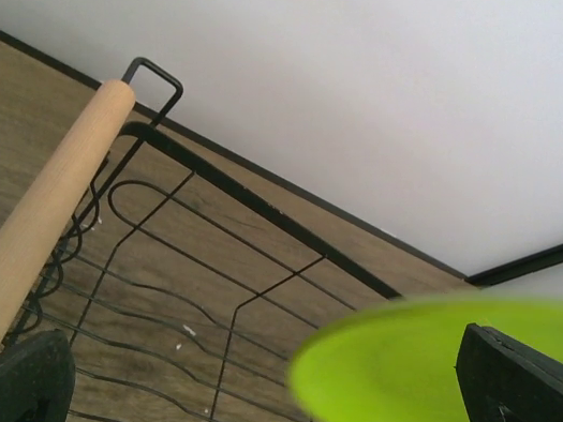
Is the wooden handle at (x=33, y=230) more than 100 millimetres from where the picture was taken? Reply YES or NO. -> YES
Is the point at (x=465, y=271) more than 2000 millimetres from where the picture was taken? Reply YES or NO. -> NO
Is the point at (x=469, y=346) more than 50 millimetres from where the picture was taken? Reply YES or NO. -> YES
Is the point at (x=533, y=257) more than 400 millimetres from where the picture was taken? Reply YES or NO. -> YES
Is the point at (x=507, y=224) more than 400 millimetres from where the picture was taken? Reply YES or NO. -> YES
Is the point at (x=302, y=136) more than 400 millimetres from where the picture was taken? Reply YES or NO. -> YES
